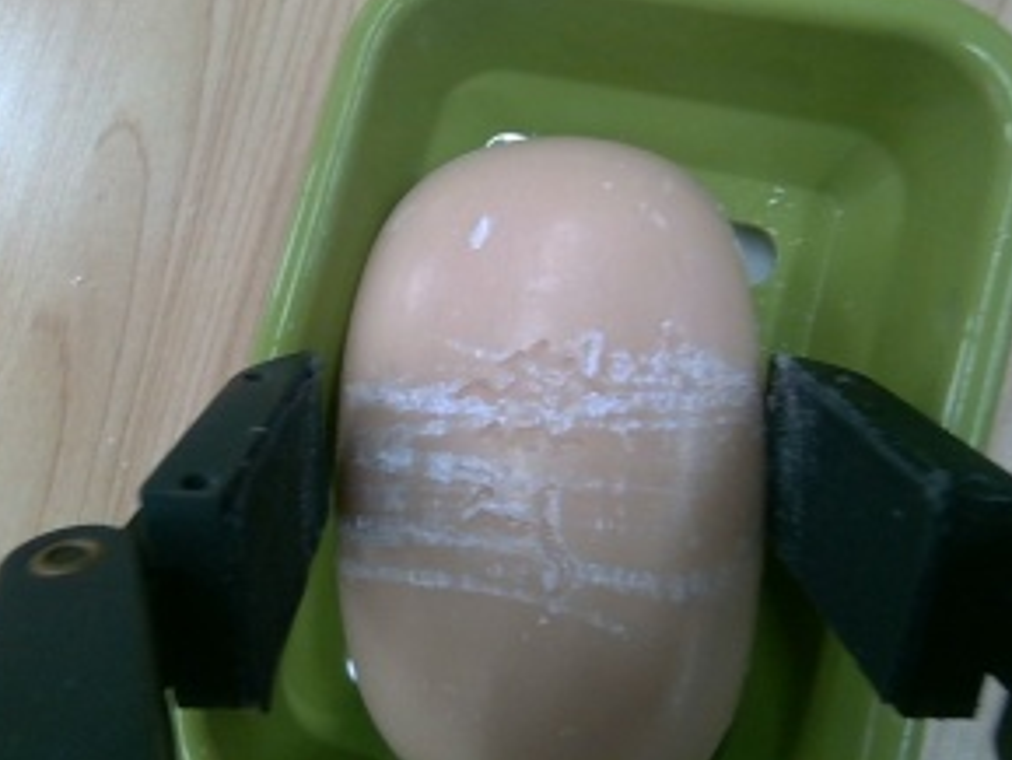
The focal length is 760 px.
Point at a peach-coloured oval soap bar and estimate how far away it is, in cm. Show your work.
Position in the image: (551, 495)
Edge pixels: (341, 476), (761, 476)
Apparent size = 761 - 341 = 420 px
Actual size ≈ 4.9 cm
Depth = focal length * actual size / apparent size = 760 * 4.9 / 420 = 8.9 cm
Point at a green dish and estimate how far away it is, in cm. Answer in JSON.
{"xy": [838, 96], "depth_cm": 11.4}
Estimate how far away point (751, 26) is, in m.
0.108
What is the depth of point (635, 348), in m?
0.083
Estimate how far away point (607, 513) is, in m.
0.081
